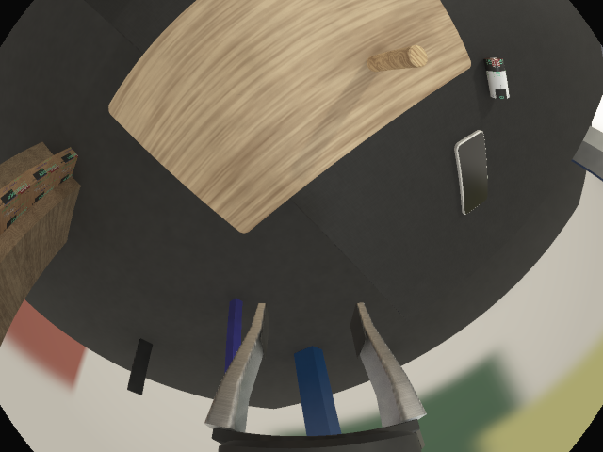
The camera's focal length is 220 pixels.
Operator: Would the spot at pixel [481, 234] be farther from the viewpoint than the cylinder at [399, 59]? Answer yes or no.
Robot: yes
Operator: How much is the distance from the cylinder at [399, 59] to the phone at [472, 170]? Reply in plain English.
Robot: The estimated distance from the phone at [472, 170] to the cylinder at [399, 59] is 9.6 inches.
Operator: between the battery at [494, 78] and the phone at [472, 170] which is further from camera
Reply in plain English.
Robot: Given the battery at [494, 78] and the phone at [472, 170], the farther one from the lens is the phone.
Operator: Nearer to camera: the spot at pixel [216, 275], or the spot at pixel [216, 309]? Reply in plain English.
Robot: For the spot at pixel [216, 275] versus the spot at pixel [216, 309], closer to the camera is the spot at pixel [216, 275].
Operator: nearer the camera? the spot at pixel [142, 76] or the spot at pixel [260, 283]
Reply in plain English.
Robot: Measured from the camera, the closer of the spot at pixel [142, 76] and the spot at pixel [260, 283] is the spot at pixel [142, 76].
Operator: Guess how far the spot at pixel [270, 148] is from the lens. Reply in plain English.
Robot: The spot at pixel [270, 148] sits 8.9 inches from the camera.
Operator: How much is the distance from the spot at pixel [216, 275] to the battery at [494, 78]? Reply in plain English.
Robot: The straight-line distance between the spot at pixel [216, 275] and the battery at [494, 78] is 58.1 inches.
